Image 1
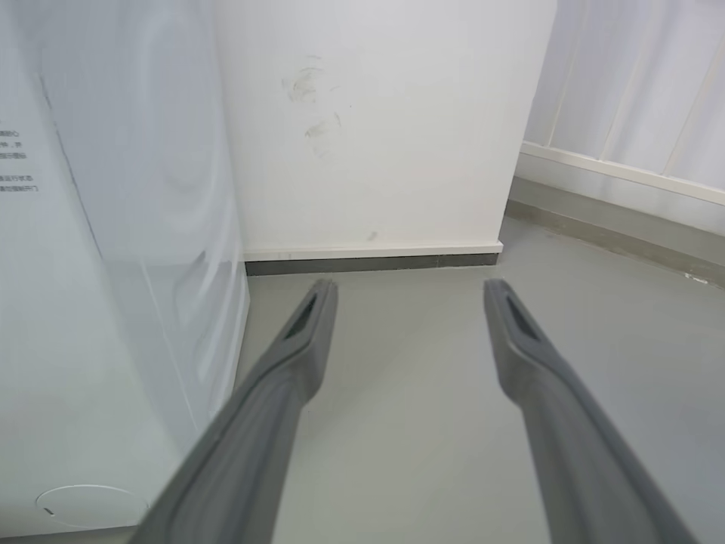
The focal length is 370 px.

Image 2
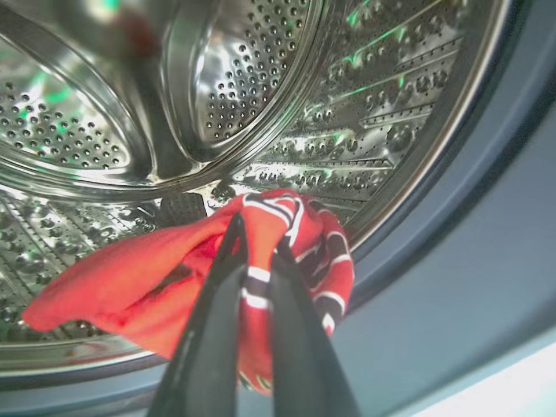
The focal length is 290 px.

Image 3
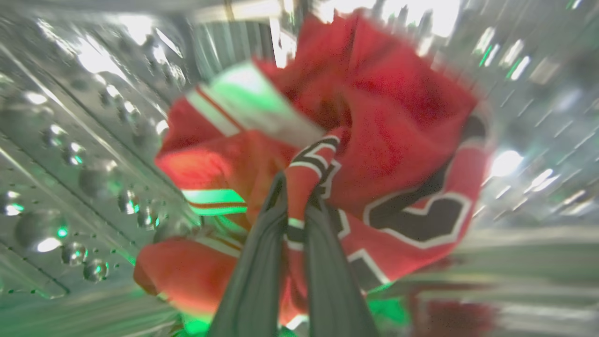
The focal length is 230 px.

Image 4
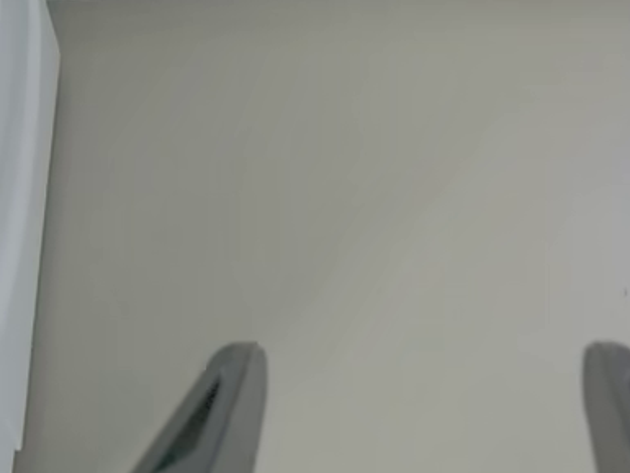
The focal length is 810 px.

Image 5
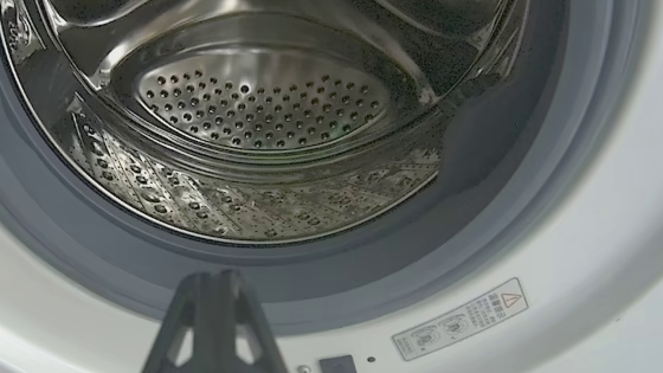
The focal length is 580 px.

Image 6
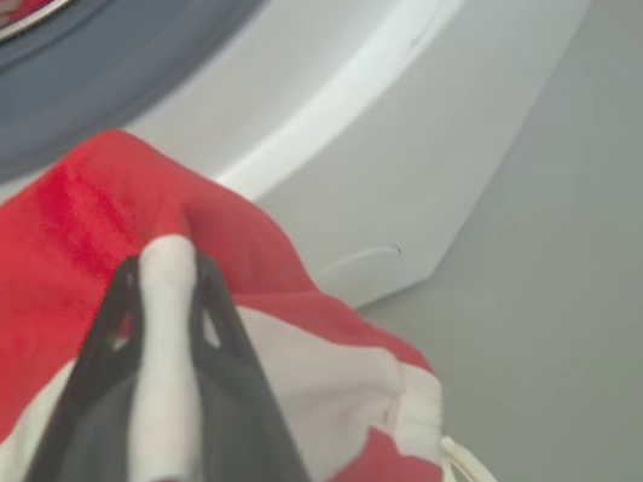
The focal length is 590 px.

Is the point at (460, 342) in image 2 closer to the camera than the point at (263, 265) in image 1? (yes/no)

Yes

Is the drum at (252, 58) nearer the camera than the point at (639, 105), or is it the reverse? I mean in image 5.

The point at (639, 105)

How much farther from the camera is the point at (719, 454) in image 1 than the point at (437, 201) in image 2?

43.2 cm

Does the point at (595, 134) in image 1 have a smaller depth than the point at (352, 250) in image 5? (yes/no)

No

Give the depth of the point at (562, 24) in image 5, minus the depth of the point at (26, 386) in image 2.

13.8 cm

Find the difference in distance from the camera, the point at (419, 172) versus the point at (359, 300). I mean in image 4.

9.9 cm

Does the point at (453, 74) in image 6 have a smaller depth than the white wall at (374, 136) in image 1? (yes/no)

Yes

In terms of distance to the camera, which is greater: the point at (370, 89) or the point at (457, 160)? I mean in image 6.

The point at (457, 160)

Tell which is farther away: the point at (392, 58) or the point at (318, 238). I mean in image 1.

The point at (318, 238)

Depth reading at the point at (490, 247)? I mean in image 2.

13.5 cm

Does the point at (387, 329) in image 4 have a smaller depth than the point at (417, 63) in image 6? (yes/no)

No

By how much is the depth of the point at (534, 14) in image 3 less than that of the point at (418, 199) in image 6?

21.3 cm

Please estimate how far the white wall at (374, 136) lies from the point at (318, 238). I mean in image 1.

30.0 cm

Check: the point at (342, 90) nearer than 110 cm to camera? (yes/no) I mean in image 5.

Yes

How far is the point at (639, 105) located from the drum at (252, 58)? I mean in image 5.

47.2 cm

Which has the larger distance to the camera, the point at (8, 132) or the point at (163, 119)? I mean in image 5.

The point at (163, 119)

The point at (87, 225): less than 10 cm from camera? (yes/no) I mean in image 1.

No

